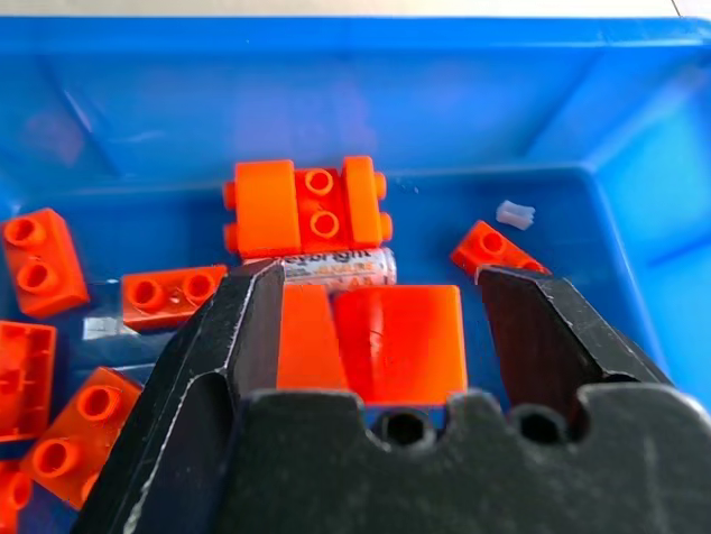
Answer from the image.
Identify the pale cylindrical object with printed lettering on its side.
It is a battery.
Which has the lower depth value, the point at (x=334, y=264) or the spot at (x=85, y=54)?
the spot at (x=85, y=54)
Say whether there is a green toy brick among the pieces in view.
No, the toy bricks in view are all orange or red.
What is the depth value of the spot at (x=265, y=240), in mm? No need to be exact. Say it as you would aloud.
one hundred thirty-three millimetres
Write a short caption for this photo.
A black gripper reaches into a blue plastic bin holding orange-red toy bricks and a battery.
